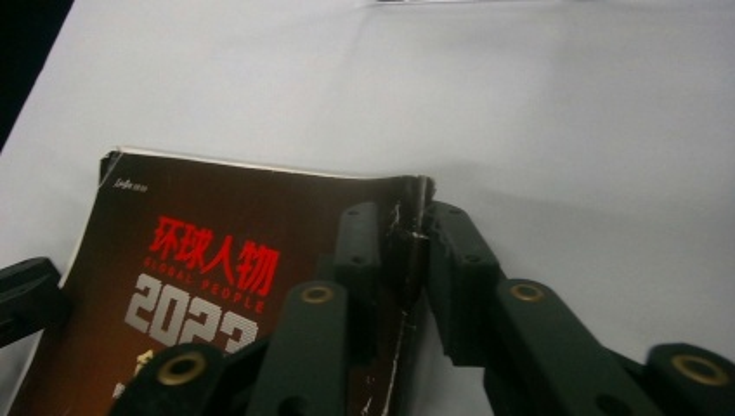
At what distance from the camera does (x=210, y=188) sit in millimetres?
163

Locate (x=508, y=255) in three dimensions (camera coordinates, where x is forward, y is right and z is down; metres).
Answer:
(0.101, 0.038, 0.013)

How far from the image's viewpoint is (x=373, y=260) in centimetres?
7.3

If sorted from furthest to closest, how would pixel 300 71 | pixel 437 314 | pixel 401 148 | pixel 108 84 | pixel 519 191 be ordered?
1. pixel 108 84
2. pixel 300 71
3. pixel 401 148
4. pixel 519 191
5. pixel 437 314

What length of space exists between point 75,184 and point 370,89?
204mm

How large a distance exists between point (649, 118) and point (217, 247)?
14.4 cm

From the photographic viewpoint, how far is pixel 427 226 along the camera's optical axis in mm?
93

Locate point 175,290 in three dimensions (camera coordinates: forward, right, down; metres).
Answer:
(0.154, -0.078, 0.033)

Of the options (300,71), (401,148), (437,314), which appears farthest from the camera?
(300,71)

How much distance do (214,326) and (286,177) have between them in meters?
0.058

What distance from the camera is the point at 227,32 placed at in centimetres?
19.8

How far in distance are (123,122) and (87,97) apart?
0.207 ft

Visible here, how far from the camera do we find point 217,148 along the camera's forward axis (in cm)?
17.3

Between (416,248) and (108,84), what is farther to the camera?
(108,84)

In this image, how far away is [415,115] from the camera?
12.7 cm

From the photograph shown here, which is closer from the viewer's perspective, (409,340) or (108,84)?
(409,340)

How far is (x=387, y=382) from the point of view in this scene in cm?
9.0

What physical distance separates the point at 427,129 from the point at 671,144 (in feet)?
0.211

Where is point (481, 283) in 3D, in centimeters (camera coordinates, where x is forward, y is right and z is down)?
(7.0, 2.1, 1.4)

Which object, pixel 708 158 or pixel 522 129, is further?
pixel 522 129

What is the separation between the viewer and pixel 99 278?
0.610ft

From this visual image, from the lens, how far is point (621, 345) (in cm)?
8.5

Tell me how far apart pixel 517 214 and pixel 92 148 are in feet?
0.827
